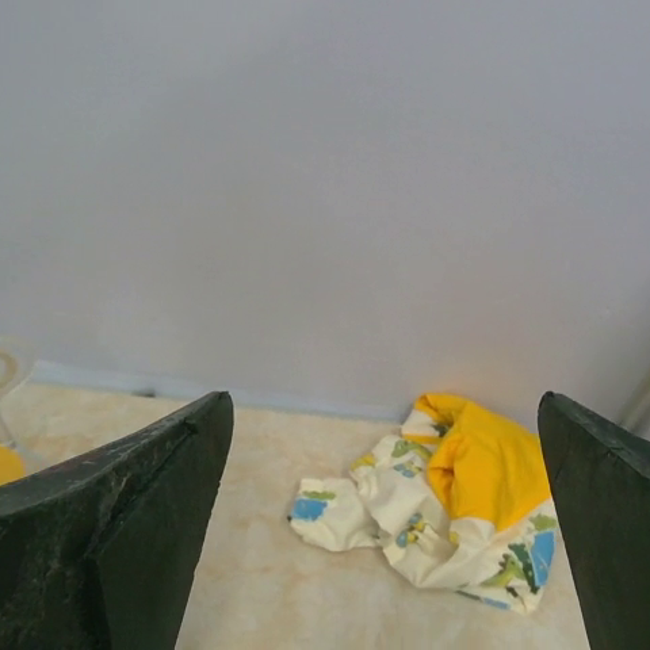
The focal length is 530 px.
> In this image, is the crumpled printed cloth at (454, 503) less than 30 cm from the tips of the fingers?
No.
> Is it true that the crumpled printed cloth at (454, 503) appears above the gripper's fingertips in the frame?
No.
